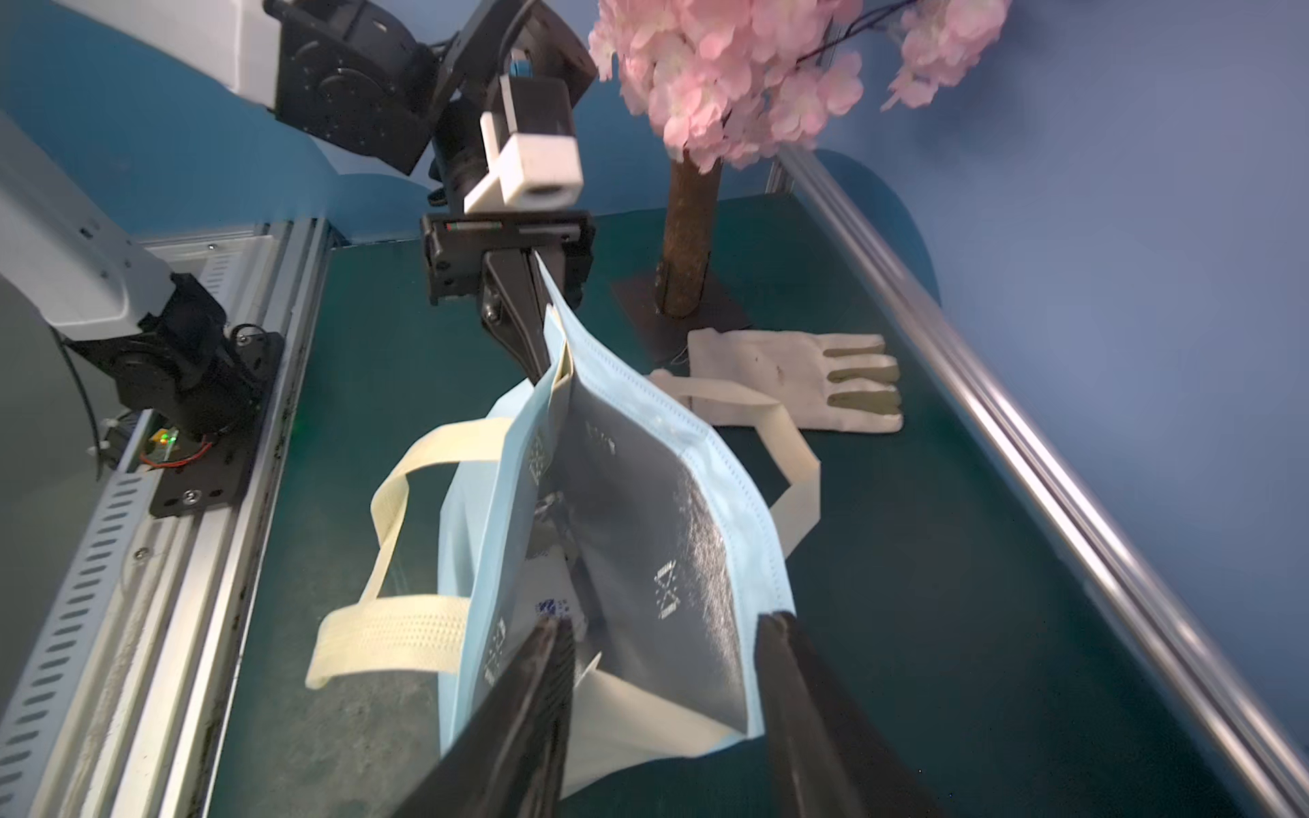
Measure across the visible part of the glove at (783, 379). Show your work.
Actual span ≈ 24.2 cm
Edge pixels: (692, 376), (891, 384)
Apparent span = √((891 - 692)² + (384 - 376)²) = 199 px
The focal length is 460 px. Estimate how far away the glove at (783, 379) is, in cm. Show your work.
Depth = focal length × actual span / apparent span = 460 × 24.2 / 199 = 55.9 cm
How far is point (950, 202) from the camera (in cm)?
52.0
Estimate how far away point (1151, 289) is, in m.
0.360
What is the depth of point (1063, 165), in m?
0.400
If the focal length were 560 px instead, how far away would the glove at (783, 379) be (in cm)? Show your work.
Depth = focal length × actual span / apparent span = 560 × 24.2 / 199 = 68.1 cm
